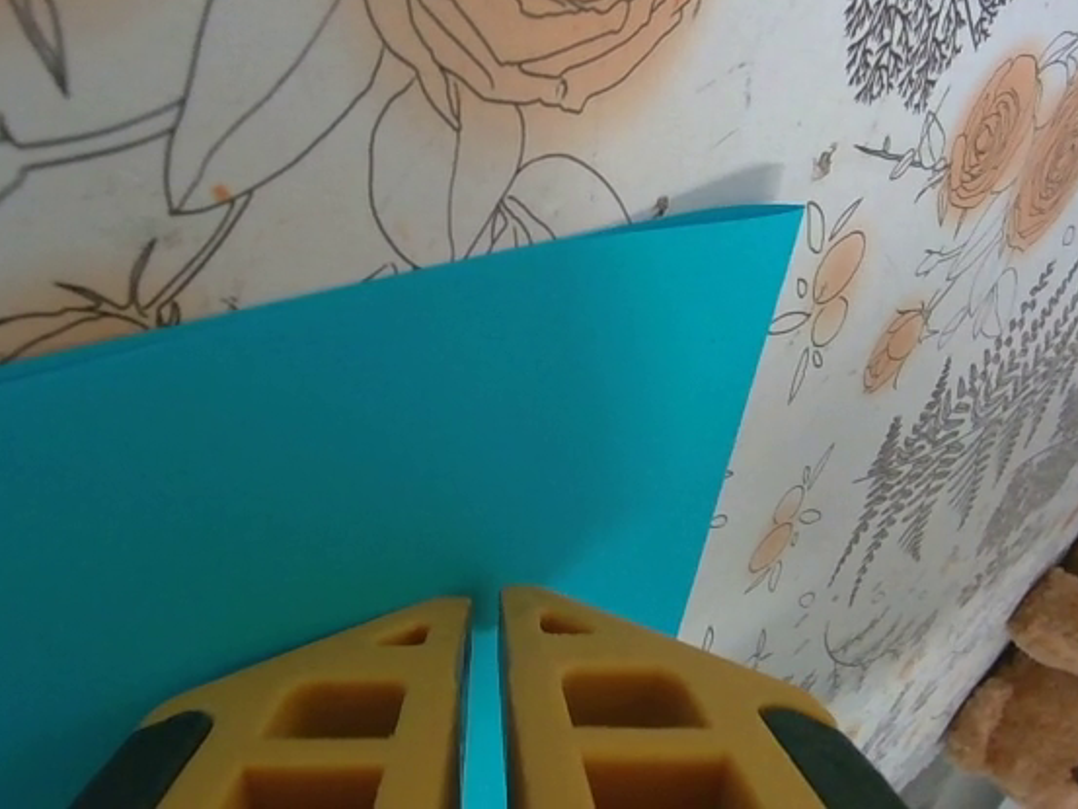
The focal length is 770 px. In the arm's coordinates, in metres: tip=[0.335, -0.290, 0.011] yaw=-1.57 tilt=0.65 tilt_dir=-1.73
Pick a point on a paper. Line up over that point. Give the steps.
Paper: at (96, 527)
Going straight down, the gripper lands at: (475, 619)
Offset right in the picture ≈ -0.035 m
Offset up in the picture ≈ 0.037 m
Picture right, in the arm's axes = (cos(yaw), sin(yaw)) = (cos(-1.57), sin(-1.57)) = (0.001, -1.000)
Picture up, in the arm's axes = (-sin(yaw), cos(yaw)) = (1.000, 0.001)
Move = offset right × picture right + offset up × picture up = -0.035 × (0.001, -1.000) + 0.037 × (1.000, 0.001) = (0.037, 0.035) m
Target = tip + move = (0.335, -0.290) + (0.037, 0.035) = (0.372, -0.255) m
Distance to move = √(0.037² + 0.035²) = 0.051 m
Already lined up (within 0.02 m)? 0.051 ≥ 0.02, so no
